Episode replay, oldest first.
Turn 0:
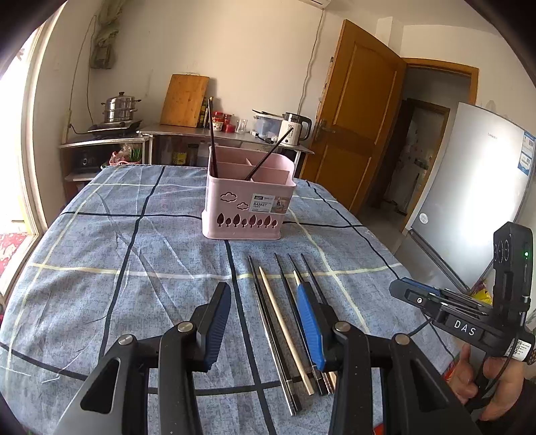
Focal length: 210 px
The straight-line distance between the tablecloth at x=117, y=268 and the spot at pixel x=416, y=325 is 48.6 cm.
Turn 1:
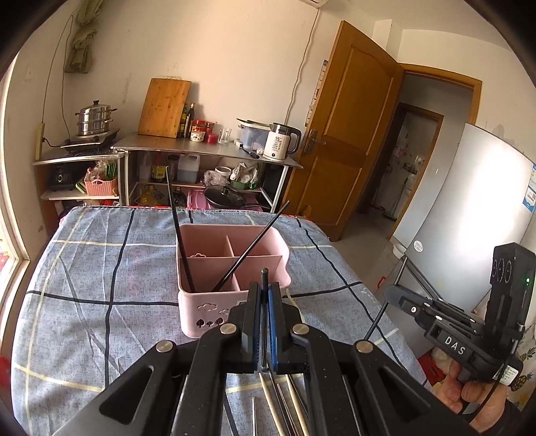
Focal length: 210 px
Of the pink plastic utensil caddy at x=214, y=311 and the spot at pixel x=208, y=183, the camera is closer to the pink plastic utensil caddy at x=214, y=311.
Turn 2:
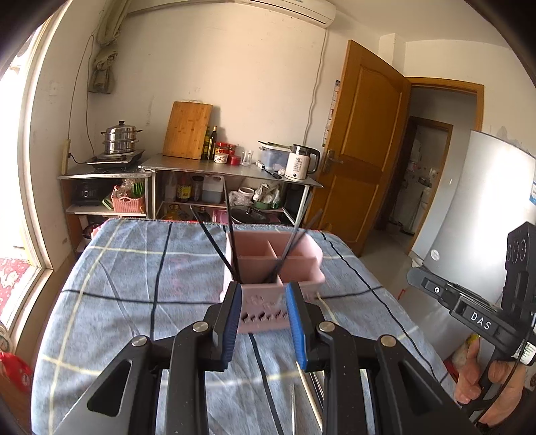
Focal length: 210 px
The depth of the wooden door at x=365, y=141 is 138.4 cm.
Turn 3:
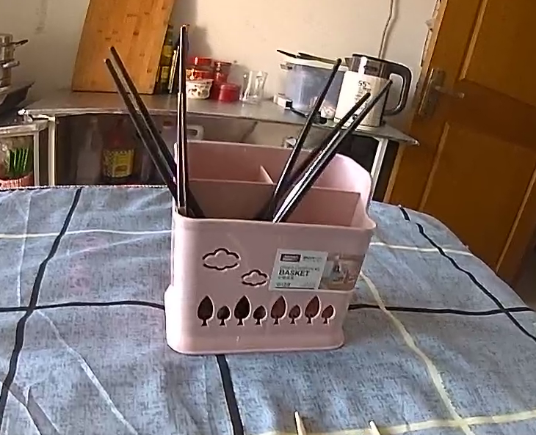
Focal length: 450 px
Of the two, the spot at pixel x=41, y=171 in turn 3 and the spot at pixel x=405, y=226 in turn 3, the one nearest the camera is the spot at pixel x=405, y=226 in turn 3.
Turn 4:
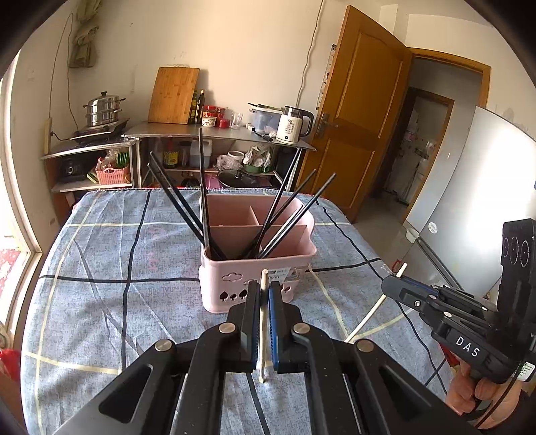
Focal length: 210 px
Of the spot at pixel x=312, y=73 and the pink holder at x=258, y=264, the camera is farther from the spot at pixel x=312, y=73.
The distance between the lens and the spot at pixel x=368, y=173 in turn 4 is 166.1 cm.
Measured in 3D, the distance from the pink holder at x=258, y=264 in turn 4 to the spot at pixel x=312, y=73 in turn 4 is 175.3 cm.
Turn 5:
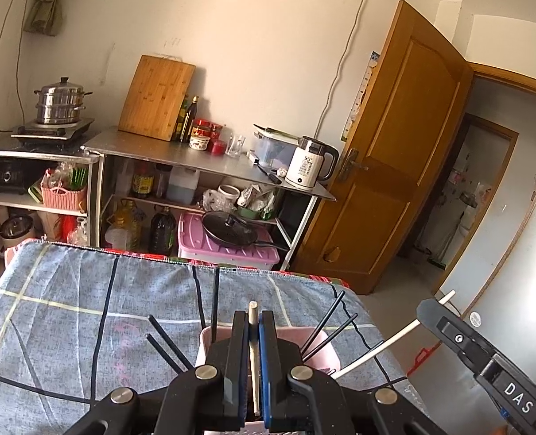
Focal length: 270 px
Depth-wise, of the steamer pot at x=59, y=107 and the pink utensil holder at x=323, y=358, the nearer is the pink utensil holder.
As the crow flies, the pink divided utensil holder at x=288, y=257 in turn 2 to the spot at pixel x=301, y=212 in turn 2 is 116.0 cm.
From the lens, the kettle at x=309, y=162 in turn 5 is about 123.6 cm away.
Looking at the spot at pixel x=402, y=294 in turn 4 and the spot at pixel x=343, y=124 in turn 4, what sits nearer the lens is the spot at pixel x=402, y=294 in turn 4.
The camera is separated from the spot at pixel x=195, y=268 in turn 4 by 33.3 cm.
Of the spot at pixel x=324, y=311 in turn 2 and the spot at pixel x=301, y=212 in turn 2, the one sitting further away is the spot at pixel x=301, y=212 in turn 2.
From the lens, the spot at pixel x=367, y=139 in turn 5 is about 136.5 cm away.
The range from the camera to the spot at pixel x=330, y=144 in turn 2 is 134.8 cm.
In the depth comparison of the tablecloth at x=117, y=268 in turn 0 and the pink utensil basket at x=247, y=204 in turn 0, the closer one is the tablecloth.
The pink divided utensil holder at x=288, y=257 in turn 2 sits 32.0 cm from the camera.
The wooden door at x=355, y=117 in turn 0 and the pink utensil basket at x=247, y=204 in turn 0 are 156.5 cm apart.
